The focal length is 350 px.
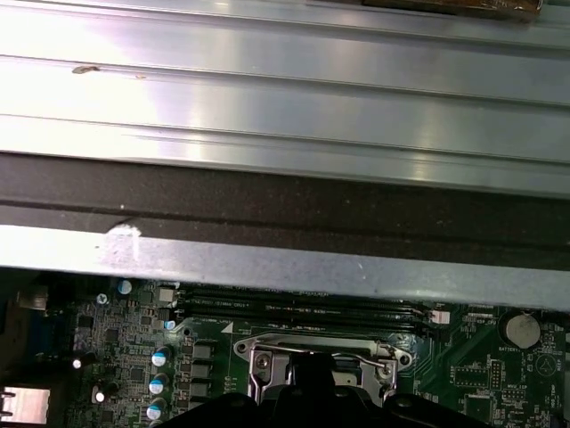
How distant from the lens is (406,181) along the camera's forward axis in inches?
9.49

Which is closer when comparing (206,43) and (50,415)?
(50,415)

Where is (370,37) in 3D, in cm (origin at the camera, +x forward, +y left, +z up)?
(23.9, -5.9, 12.4)

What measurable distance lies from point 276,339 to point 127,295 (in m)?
0.089

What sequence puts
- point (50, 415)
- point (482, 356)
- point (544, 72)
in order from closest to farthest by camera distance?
point (50, 415), point (482, 356), point (544, 72)

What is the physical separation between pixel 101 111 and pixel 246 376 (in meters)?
0.198

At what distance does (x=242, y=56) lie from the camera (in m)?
0.240

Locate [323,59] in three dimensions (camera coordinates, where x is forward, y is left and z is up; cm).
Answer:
(23.9, -2.6, 10.9)

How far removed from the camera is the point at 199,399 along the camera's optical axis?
0.638 ft

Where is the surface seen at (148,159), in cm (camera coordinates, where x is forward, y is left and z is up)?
(24.3, 9.5, 4.1)

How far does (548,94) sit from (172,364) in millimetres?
299

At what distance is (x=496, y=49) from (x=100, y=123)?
27.8 centimetres

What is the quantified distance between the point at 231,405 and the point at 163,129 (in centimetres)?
19.7

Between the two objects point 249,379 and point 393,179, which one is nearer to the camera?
point 249,379

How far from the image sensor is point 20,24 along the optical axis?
23.7 cm

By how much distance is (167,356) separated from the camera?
196mm

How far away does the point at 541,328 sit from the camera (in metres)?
0.206

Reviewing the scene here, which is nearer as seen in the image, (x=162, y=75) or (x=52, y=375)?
(x=52, y=375)

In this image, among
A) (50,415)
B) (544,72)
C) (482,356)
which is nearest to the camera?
(50,415)

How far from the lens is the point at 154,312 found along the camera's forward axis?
20.2cm

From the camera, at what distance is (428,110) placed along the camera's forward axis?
23.9cm

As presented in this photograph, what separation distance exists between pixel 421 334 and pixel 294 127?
6.03 inches

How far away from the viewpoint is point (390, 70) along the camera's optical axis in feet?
0.783
